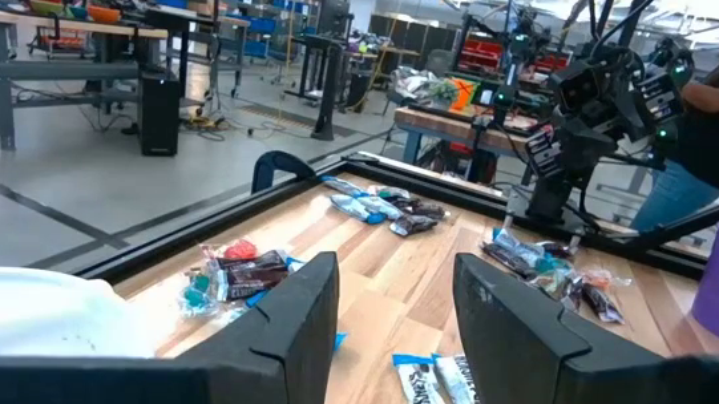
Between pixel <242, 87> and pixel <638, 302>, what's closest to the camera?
Pixel <638, 302>
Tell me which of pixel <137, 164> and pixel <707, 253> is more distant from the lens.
Pixel <137, 164>
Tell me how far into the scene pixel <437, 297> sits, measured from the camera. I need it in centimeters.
Approx. 46.6 cm
